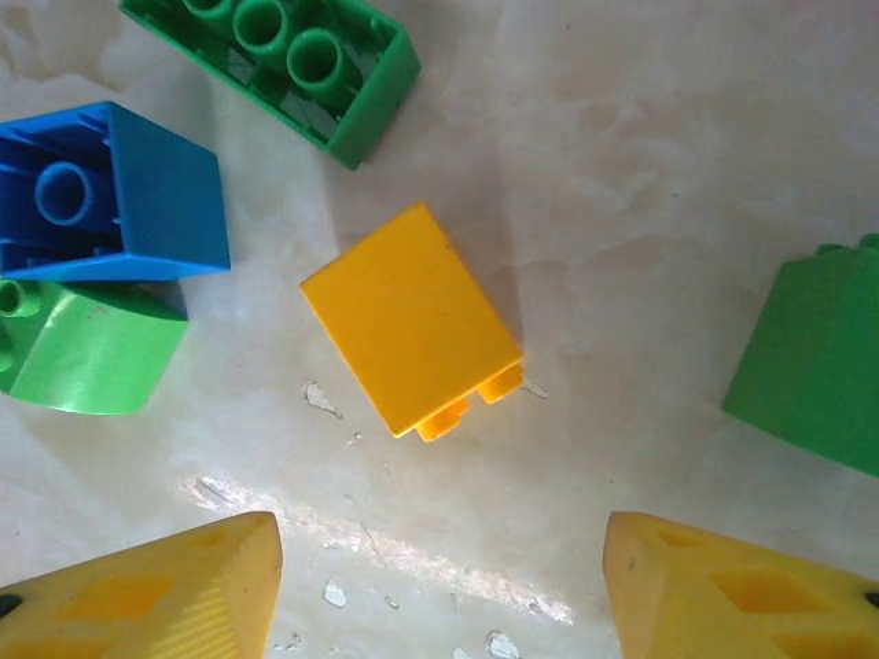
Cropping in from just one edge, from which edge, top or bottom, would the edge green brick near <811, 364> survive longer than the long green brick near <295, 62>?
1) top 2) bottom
1)
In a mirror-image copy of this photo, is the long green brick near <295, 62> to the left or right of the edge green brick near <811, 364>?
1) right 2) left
1)
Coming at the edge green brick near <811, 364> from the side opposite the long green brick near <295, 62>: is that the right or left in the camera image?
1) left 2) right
2)
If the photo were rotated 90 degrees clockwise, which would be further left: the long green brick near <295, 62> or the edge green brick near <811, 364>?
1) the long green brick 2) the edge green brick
2)
